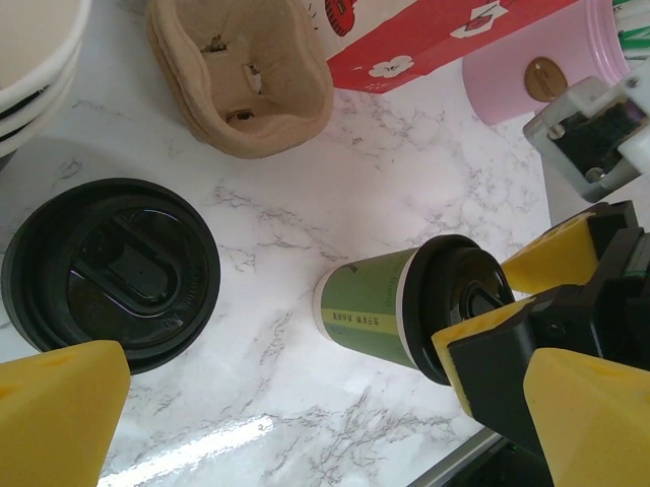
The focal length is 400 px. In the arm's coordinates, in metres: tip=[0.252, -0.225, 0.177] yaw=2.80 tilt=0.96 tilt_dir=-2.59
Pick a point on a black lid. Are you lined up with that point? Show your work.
Black lid: at (114, 261)
Spot straight below the gripper: (166, 339)
Offset right in the image ≈ -0.025 m
Offset up in the image ≈ 0.032 m
Image right, in the arm's axes = (cos(yaw), sin(yaw)) = (cos(2.80), sin(2.80)) = (-0.942, 0.335)
Image up, in the arm's axes = (-sin(yaw), cos(yaw)) = (-0.335, -0.942)
Move = offset right × image right + offset up × image up = -0.025 × (-0.942, 0.335) + 0.032 × (-0.335, -0.942) = (0.013, -0.039) m
Target = tip + move = (0.252, -0.225) + (0.013, -0.039) = (0.265, -0.264) m
Distance to move = √(0.013² + (-0.039)²) = 0.041 m
Lined up (within 0.02 m)? 0.041 ≥ 0.02, so no
